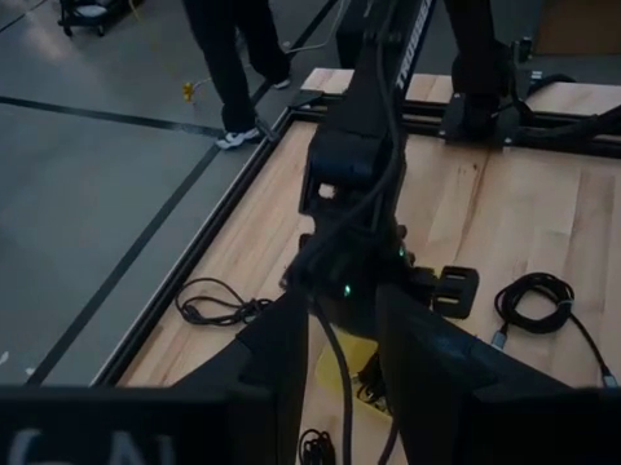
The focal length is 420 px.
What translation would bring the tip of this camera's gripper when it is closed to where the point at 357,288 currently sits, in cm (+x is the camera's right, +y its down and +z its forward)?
(3.1, 2.9, 25.7)

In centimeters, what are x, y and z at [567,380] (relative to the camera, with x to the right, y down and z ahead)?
(29.4, 16.9, 47.3)

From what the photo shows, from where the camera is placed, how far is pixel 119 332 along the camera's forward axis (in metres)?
1.677

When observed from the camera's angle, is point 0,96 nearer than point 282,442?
No

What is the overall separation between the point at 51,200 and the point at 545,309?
2531 mm

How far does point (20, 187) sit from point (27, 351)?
1201 millimetres

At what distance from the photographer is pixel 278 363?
6.6 cm

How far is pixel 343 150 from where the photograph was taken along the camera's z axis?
341mm

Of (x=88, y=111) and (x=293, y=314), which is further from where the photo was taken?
(x=88, y=111)

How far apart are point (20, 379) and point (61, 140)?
64.83 inches

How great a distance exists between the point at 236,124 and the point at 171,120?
643mm

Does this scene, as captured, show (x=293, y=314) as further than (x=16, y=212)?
No

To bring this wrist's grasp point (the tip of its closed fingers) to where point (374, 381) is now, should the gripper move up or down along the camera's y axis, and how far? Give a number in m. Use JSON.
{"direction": "down", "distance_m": 0.164}

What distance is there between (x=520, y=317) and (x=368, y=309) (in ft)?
0.825

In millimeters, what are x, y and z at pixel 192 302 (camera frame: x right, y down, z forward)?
(-185, 110, 652)

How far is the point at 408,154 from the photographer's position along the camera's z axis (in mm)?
757

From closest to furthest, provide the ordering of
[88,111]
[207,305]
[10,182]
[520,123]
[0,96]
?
[207,305] → [520,123] → [10,182] → [88,111] → [0,96]

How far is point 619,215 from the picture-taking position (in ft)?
1.929

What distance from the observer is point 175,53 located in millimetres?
3110

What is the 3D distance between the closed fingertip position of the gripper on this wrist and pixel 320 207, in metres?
0.258

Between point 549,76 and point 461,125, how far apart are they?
23.9cm

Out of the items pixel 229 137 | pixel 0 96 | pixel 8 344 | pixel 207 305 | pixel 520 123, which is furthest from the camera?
pixel 0 96

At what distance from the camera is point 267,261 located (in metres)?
0.672

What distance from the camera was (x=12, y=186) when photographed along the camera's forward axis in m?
2.494

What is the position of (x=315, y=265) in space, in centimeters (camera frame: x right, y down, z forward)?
(0.4, 2.6, 33.6)

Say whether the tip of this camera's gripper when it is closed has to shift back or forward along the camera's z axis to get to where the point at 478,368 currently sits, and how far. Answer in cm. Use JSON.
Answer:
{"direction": "back", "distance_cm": 4.5}

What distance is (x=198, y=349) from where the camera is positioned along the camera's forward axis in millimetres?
601
